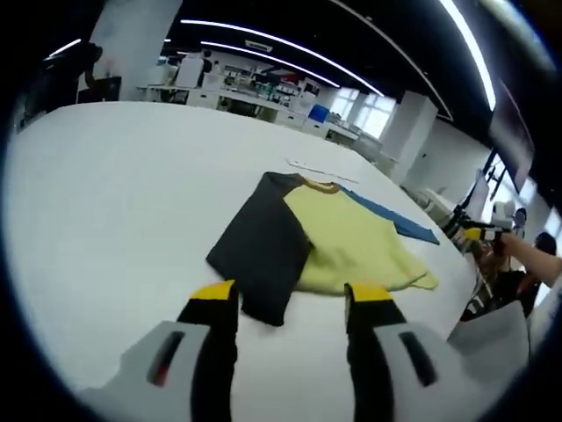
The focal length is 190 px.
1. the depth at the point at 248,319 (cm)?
It's roughly 15.8 cm from the lens.
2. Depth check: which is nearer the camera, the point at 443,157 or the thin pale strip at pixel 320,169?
The thin pale strip at pixel 320,169 is in front.
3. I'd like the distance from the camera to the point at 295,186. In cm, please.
Somewhere near 42.0 cm.
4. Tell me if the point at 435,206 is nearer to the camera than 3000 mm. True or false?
true
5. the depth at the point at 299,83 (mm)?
Close to 5746 mm.
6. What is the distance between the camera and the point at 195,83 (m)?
I'd say 1.676 m.
